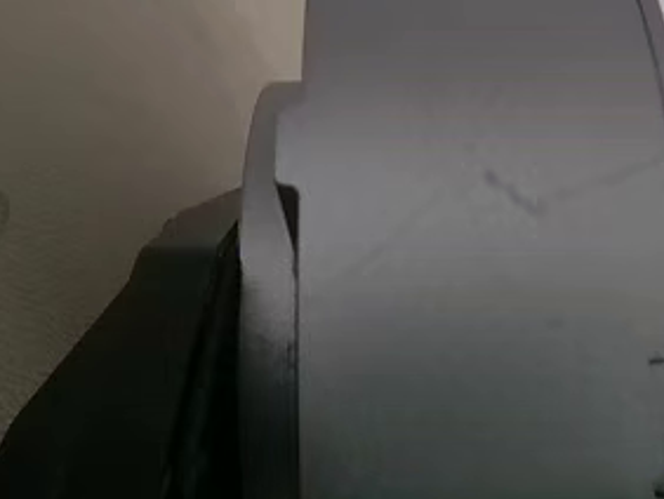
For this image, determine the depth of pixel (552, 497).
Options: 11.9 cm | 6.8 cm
6.8 cm
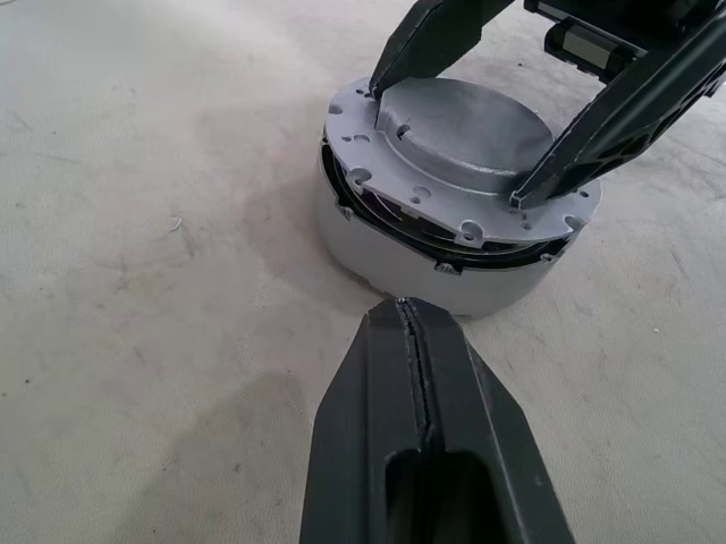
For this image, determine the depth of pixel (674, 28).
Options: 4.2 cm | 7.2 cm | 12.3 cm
12.3 cm
